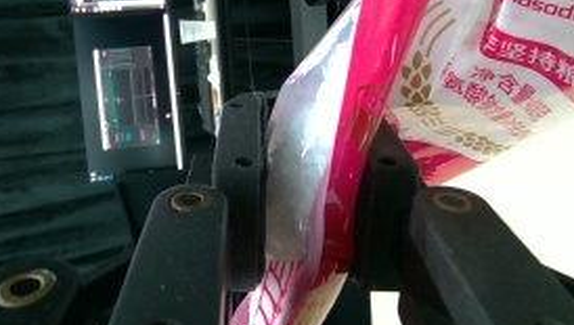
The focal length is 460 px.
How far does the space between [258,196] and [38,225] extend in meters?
2.447

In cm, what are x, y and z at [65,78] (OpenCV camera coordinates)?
(-106.1, -40.2, 211.4)

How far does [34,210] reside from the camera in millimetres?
2178

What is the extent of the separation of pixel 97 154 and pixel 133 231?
50.0 cm

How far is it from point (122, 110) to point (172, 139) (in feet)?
0.747

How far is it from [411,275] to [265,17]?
213.8 cm

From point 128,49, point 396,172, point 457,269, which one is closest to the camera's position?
point 457,269

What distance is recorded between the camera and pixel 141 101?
177.2 cm

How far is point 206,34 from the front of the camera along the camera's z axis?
4.720ft

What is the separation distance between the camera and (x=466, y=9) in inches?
4.57

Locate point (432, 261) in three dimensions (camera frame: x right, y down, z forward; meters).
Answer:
(0.022, 0.015, 0.071)

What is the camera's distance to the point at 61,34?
2.085 metres

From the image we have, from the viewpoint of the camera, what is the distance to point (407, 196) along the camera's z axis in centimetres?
8.5

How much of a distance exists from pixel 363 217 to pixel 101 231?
2.371 meters

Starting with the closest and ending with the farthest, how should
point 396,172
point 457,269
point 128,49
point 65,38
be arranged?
point 457,269, point 396,172, point 128,49, point 65,38

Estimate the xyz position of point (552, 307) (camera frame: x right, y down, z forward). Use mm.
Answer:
(32, 17, 57)

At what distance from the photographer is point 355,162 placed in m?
0.083

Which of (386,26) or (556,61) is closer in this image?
(386,26)

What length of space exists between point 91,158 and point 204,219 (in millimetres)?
1869

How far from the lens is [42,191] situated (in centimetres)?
217.2

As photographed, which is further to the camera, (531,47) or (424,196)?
(531,47)

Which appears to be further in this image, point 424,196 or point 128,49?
point 128,49

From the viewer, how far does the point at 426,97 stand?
12.5 centimetres
